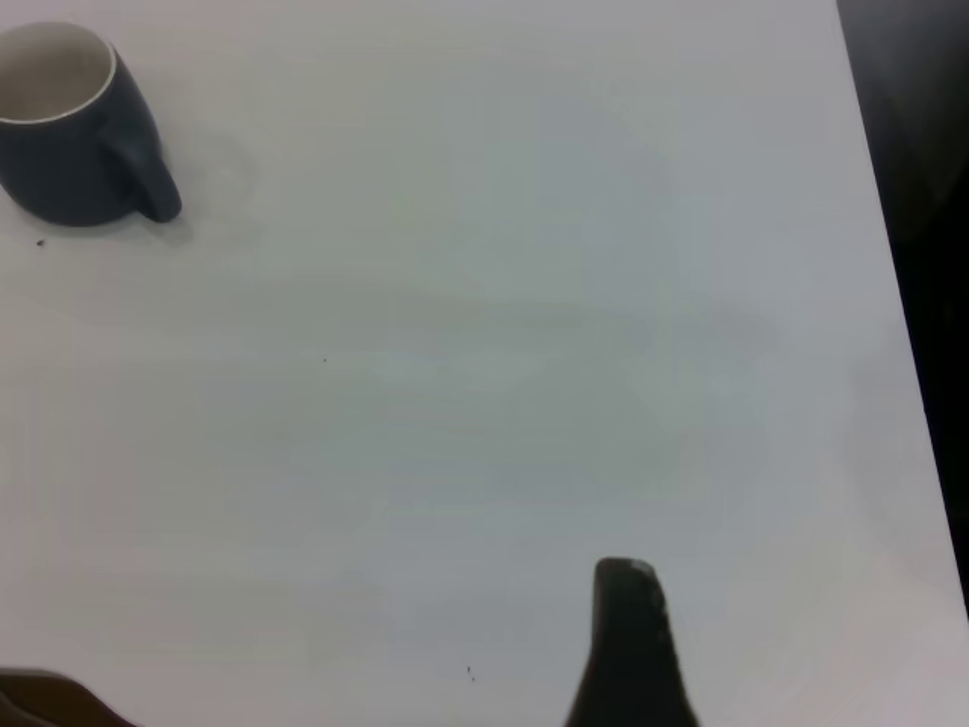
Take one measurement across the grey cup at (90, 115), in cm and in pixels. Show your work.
Real size ≈ 11.1 cm
Edges: (90, 31), (90, 226)
Size in pixels = 226 - 31 = 195 px
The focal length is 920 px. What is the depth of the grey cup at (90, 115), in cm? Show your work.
Distance = focal length × real size / size in pixels = 920 × 11.1 / 195 = 52.4 cm
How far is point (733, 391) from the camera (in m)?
0.530
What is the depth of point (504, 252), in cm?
56.8
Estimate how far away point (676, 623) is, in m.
0.467
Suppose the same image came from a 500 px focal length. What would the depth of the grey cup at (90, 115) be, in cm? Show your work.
Distance = focal length × real size / size in pixels = 500 × 11.1 / 195 = 28.5 cm
